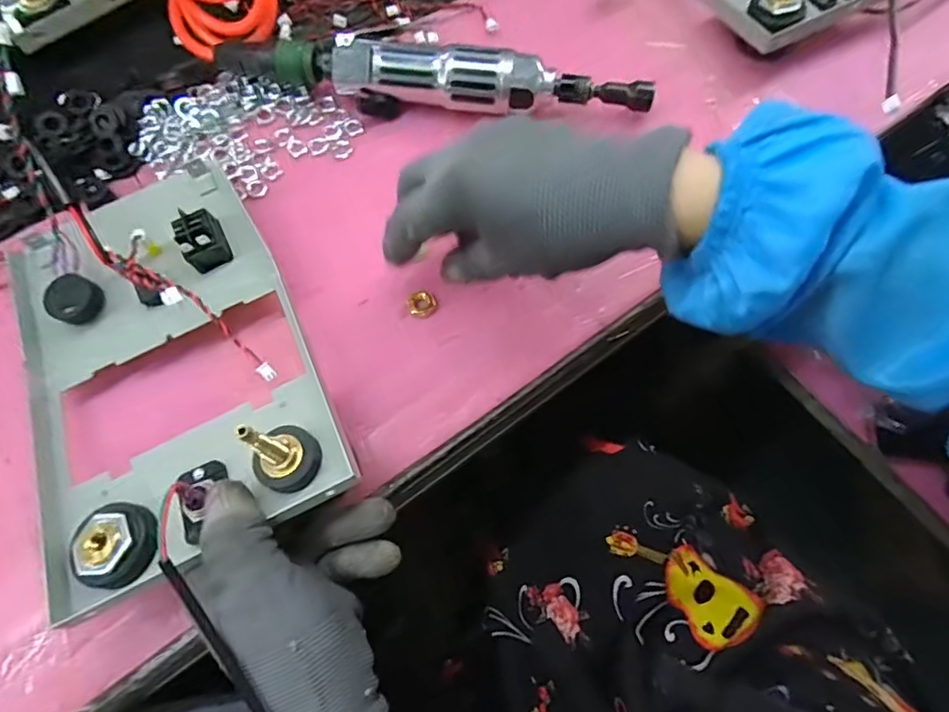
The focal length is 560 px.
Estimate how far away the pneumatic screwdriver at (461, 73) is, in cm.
38.4
